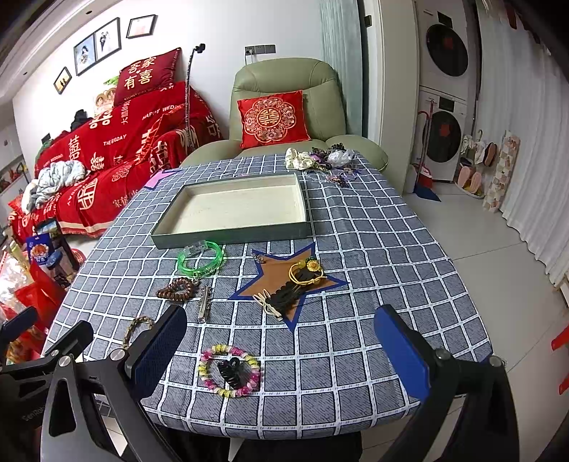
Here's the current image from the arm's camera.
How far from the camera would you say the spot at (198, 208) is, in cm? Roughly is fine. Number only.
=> 48
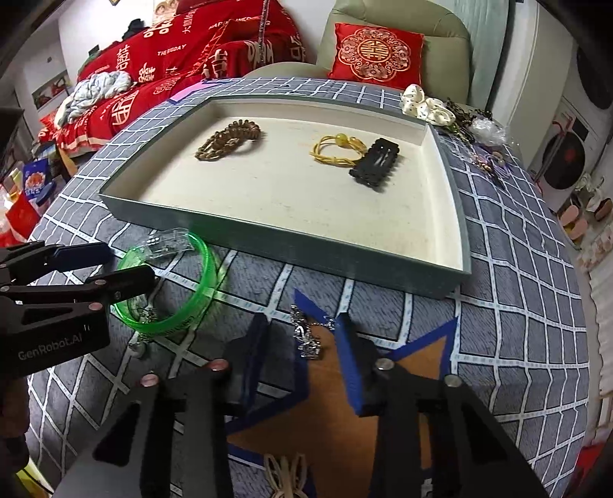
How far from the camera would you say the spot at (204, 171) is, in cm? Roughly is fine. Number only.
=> 20
